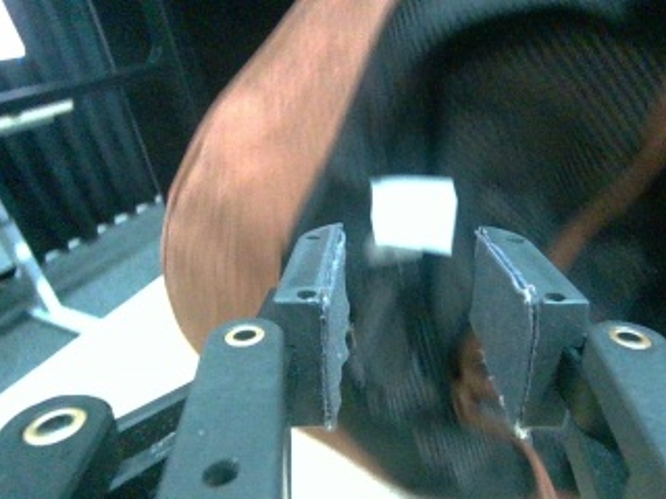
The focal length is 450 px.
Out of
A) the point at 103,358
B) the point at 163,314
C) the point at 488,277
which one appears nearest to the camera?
the point at 488,277

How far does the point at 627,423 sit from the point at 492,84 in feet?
0.382

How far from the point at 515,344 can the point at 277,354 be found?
4.3 centimetres

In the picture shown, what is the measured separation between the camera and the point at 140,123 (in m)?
1.362

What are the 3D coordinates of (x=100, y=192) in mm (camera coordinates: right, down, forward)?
(-1109, -275, 2241)

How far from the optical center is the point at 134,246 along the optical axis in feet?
6.952

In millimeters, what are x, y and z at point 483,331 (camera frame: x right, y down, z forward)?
(33, 18, 96)

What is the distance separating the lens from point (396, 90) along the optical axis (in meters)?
0.151

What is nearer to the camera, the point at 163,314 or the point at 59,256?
the point at 163,314

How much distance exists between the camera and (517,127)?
0.145 m

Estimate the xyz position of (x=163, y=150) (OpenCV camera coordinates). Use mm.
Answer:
(-511, -300, 1402)

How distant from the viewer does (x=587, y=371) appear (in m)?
0.066

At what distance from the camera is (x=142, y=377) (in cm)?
44.3

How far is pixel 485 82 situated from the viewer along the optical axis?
0.464 ft

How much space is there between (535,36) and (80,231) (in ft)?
7.921

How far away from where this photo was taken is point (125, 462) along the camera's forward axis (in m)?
0.065

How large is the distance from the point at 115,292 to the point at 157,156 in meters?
0.651

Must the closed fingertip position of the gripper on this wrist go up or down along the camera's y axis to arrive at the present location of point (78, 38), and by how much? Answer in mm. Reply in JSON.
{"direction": "up", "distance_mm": 903}

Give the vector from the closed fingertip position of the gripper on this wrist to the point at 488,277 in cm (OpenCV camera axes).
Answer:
(1.4, 0.0, -1.7)

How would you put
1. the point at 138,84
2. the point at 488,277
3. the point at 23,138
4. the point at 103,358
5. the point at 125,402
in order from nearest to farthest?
the point at 488,277
the point at 125,402
the point at 103,358
the point at 138,84
the point at 23,138

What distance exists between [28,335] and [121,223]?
87.4 cm

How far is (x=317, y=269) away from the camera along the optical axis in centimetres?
8.8

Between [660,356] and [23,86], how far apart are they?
7.502 ft

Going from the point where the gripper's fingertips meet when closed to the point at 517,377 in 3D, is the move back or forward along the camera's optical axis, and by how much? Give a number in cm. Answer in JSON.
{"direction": "back", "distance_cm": 3.2}

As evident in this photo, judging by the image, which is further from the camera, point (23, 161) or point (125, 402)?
point (23, 161)

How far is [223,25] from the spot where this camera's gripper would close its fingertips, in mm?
1338
